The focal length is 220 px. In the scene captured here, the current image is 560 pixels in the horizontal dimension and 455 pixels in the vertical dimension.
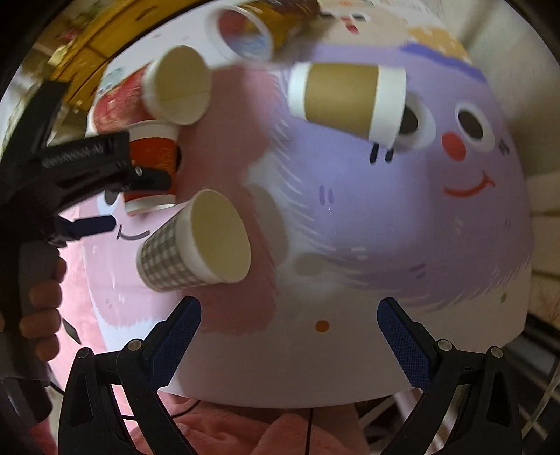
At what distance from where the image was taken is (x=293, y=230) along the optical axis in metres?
0.19

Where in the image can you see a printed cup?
[252,27]

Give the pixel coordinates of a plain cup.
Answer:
(178, 85)

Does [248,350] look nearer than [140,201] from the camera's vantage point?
No

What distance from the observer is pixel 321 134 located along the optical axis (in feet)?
0.59

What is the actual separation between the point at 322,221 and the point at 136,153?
7.09 inches

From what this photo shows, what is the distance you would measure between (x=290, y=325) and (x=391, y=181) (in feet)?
0.54

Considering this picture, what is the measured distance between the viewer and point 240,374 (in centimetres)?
20.4

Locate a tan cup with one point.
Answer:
(346,98)

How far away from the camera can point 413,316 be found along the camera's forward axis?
0.18 metres

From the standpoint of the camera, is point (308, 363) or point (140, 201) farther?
point (308, 363)

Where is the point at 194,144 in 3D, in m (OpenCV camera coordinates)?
(-0.099, -0.102, 0.199)

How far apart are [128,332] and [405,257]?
0.36m

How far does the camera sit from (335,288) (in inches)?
7.32

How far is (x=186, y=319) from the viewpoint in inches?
3.38

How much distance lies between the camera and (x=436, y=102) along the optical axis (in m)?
0.16

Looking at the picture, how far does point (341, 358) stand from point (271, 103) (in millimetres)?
267

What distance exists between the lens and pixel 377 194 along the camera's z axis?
177 millimetres

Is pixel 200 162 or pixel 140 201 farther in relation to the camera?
pixel 200 162

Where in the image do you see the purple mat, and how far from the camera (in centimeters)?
[368, 217], 18.0 centimeters

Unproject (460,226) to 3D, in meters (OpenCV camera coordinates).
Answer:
(0.177, -0.013, 0.166)

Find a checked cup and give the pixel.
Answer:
(196, 241)
